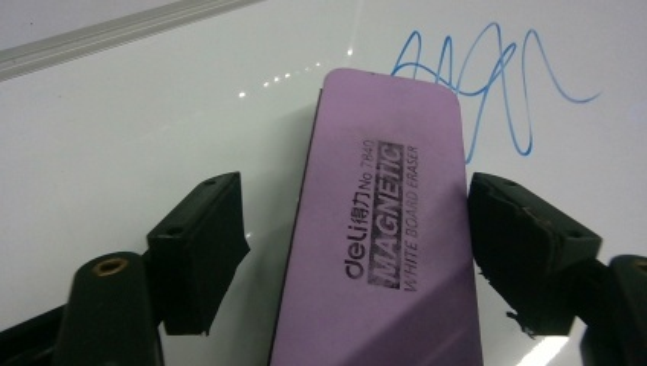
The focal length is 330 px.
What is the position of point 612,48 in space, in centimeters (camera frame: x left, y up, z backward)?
(-17.0, 7.9, -19.3)

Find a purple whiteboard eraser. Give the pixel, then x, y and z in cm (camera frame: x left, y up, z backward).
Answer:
[389, 229], at (-1.6, -1.1, -8.1)

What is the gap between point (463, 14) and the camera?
0.195 m

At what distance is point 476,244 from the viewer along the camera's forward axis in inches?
3.43

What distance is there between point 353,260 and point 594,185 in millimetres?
131

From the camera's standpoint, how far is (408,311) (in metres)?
0.072

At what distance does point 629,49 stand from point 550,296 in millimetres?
211

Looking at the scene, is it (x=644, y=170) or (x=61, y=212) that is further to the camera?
(x=644, y=170)

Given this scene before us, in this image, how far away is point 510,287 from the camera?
0.076m

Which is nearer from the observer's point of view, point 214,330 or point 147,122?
point 214,330

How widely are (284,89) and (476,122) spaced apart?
9.1 cm

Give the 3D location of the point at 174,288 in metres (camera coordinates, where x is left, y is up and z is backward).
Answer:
(0.030, -0.021, -0.067)

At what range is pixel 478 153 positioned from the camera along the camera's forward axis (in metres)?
0.146

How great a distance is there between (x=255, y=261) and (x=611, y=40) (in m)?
0.240

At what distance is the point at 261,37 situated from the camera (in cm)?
16.9

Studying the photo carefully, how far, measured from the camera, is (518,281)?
0.242ft

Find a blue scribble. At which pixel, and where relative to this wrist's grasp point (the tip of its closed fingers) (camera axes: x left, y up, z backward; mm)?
(489, 84), offset (-75, 58, -54)

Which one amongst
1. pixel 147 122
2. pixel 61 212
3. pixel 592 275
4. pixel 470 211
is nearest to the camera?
pixel 592 275

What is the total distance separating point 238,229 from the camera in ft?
0.305
